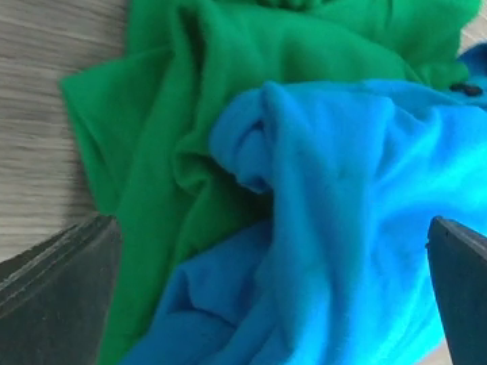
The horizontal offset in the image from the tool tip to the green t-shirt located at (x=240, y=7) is 12 millimetres to the left.
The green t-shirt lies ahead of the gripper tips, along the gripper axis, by 83 millimetres.
